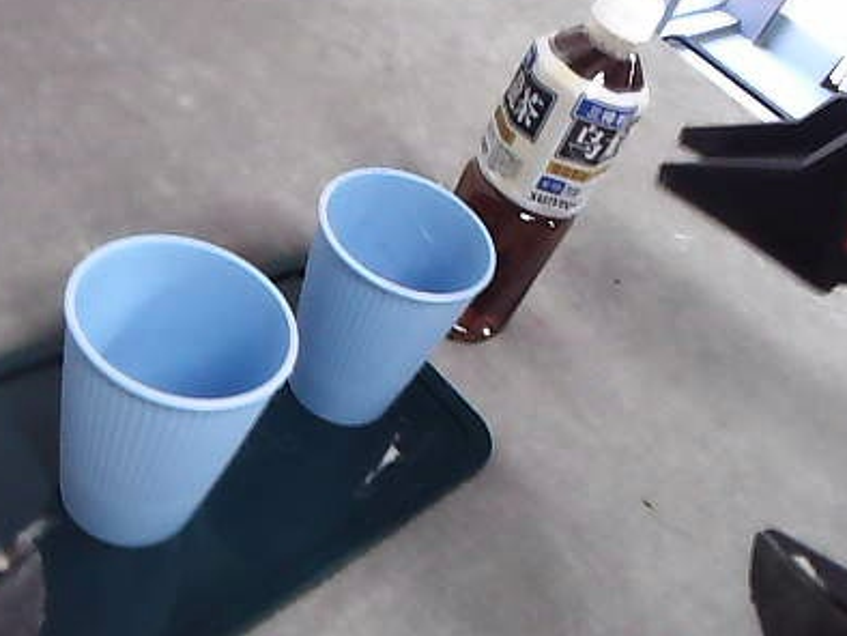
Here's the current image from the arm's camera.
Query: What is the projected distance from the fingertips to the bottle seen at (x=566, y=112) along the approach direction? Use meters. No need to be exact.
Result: 0.36 m
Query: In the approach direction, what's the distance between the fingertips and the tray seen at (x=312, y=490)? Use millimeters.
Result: 294 mm
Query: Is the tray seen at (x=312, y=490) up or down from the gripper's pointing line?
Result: down
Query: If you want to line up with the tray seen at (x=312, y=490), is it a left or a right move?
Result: left
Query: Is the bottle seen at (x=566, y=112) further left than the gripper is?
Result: no
